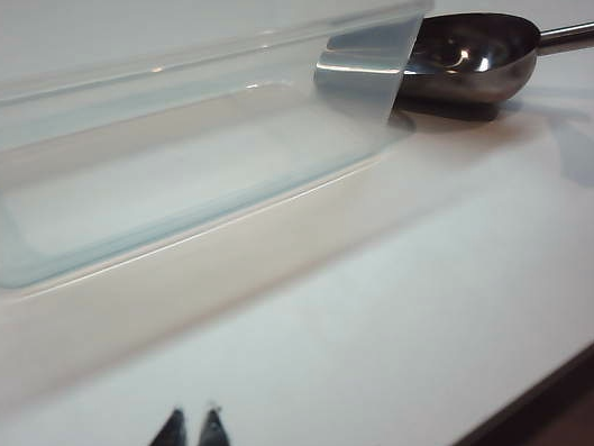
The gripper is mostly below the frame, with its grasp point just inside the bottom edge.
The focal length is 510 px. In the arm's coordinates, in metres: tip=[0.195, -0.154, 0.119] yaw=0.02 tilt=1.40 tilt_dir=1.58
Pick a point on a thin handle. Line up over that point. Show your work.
Thin handle: pixel (565, 34)
Where the gripper would land: below the picture
Offset right in the picture ≈ 0.253 m
Offset up in the picture ≈ 0.353 m
Picture right, in the arm's axes = (cos(yaw), sin(yaw)) = (cos(0.02), sin(0.02)) = (1.000, 0.020)
Picture up, in the arm's axes = (-sin(yaw), cos(yaw)) = (-0.020, 1.000)
Move = offset right × picture right + offset up × picture up = 0.253 × (1.000, 0.020) + 0.353 × (-0.020, 1.000) = (0.246, 0.358) m
Target = tip + move = (0.195, -0.154) + (0.246, 0.358) = (0.441, 0.204) m
Distance to move = √(0.246² + 0.358²) = 0.434 m
Already lined up (within 0.02 m)? 0.434 ≥ 0.02, so no
